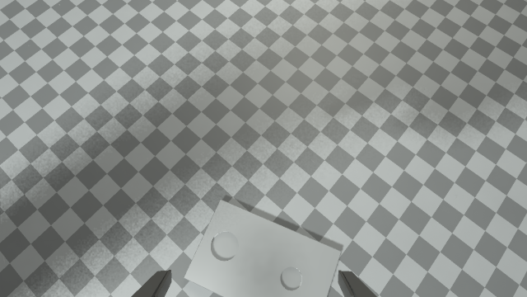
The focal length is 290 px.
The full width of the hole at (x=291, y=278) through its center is 19 mm.
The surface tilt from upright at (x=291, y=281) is 90 deg.
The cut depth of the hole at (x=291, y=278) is 3 mm.
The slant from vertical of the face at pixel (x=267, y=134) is 90 deg.
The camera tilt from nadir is 19 deg.
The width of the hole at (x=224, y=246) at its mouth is 26 mm.
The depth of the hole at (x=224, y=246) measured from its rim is 4 mm.
